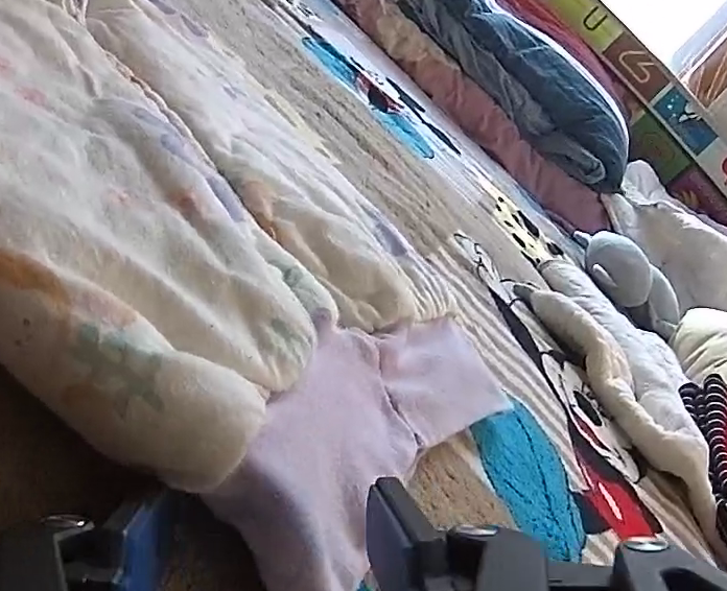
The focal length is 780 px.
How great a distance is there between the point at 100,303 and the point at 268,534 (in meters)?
0.058

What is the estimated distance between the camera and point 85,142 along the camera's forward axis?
0.195 meters

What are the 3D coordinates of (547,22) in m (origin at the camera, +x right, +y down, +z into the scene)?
(0.423, -0.607, 1.640)

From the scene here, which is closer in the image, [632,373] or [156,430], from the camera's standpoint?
[156,430]

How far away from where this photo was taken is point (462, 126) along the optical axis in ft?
4.405

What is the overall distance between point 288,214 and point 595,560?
0.651ft

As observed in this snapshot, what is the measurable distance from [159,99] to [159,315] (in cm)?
15.1

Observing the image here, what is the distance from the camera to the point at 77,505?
144 mm

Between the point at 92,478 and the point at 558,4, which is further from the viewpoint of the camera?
the point at 558,4

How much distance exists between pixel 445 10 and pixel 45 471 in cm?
136.1

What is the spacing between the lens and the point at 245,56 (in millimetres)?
523

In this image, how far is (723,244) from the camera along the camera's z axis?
1.289 metres

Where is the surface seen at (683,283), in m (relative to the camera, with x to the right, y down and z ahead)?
(0.576, -0.023, 1.315)

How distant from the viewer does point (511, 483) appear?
12.14 inches

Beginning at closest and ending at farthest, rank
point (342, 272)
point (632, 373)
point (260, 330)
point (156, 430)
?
point (156, 430), point (260, 330), point (342, 272), point (632, 373)

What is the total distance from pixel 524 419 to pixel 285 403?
0.767ft

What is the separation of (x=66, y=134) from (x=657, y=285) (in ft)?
3.563

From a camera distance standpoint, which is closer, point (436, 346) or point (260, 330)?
point (260, 330)

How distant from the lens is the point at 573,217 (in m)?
1.348

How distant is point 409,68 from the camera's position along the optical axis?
1340 millimetres

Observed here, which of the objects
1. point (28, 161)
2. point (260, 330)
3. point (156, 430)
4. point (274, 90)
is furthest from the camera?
point (274, 90)

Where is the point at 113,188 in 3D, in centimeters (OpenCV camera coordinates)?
(-6.0, -2.6, 18.2)

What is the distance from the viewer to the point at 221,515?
15.4 centimetres
